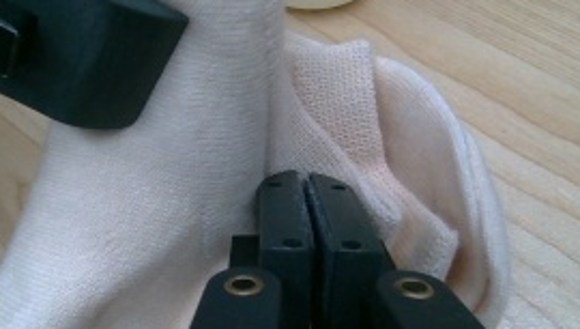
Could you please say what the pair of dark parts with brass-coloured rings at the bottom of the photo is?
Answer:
The robot's gripper
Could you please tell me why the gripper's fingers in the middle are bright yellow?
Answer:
The gripper's fingers are actually black, not bright yellow.
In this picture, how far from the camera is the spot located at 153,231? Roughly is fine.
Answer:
~75mm
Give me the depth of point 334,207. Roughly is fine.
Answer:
~80mm
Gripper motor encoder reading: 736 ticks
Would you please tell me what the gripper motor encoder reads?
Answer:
The gripper motor encoder reads 736 ticks.
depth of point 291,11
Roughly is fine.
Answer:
~161mm
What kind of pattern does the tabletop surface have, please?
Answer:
Wood grain
